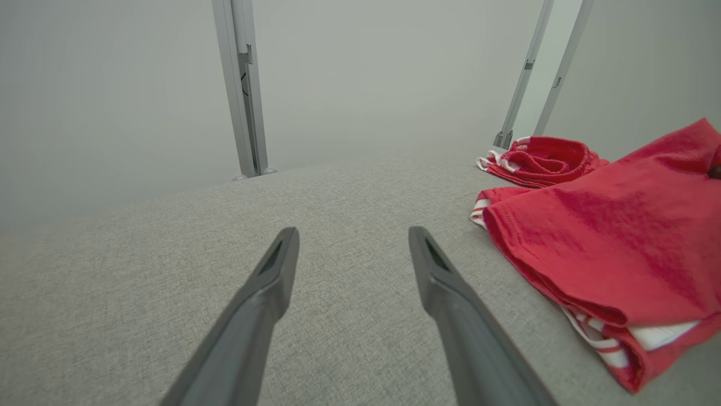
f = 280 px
Q1. How far is the spot at 306,274 from me, looking through this camera?
(A) 13.8 centimetres
(B) 9.4 centimetres
(C) 20.4 centimetres
A1. (C)

Q2. Please tell me the depth of the spot at 522,80 as seen from the camera.
(A) 100.3 centimetres
(B) 46.0 centimetres
A2. (A)

Q3. In terms of distance to the camera, which is greater: the spot at 550,118 or the spot at 261,79?
(A) the spot at 550,118
(B) the spot at 261,79
A3. (A)

Q4. delta depth the spot at 479,81 vs the spot at 385,234?
(A) 65.4 centimetres
(B) 111.2 centimetres
A4. (A)

Q5. what depth is the spot at 142,273 at
(A) 13.4 centimetres
(B) 9.0 centimetres
(C) 19.8 centimetres
(D) 6.1 centimetres
A5. (C)

Q6. How far apart are the spot at 522,80 and the spot at 306,274 in real space, point to point?
(A) 59.5 centimetres
(B) 112.3 centimetres
A6. (B)

Q7. So how far is the spot at 550,118 from the spot at 385,234?
(A) 176.2 centimetres
(B) 299.3 centimetres
(C) 61.1 centimetres
(D) 103.7 centimetres
A7. (D)

